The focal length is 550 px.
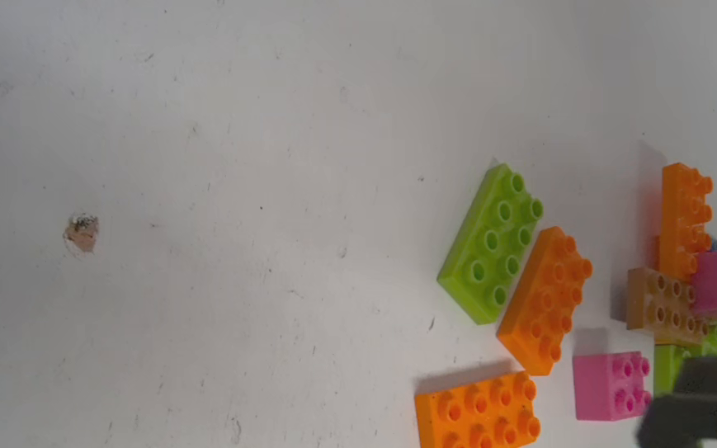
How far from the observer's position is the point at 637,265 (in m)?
0.36

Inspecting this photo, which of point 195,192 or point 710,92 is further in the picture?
point 710,92

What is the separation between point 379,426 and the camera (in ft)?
0.72

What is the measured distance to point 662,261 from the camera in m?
0.35

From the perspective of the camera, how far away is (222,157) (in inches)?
7.90

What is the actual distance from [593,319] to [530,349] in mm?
70

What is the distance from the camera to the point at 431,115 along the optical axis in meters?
0.27

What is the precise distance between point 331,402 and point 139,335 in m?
0.08

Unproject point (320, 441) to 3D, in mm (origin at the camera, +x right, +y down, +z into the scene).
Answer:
(-14, 78, 200)

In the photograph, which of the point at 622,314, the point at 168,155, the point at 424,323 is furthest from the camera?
the point at 622,314

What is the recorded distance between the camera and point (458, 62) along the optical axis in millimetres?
289

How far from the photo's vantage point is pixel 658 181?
0.39 meters

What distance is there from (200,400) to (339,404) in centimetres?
5.8

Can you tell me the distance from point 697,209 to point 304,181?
0.26 meters

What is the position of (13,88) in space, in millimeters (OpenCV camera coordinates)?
(-101, -36, 162)

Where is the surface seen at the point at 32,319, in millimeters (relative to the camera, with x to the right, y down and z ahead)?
(-95, 26, 149)

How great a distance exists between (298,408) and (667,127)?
319 mm

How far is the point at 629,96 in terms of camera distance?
0.38m

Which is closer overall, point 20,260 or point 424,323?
point 20,260

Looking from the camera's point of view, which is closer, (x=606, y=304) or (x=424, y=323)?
(x=424, y=323)

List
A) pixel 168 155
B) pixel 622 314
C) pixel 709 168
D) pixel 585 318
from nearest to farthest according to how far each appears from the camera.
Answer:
pixel 168 155
pixel 585 318
pixel 622 314
pixel 709 168

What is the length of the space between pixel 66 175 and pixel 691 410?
192 mm

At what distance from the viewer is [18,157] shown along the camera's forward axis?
158 millimetres
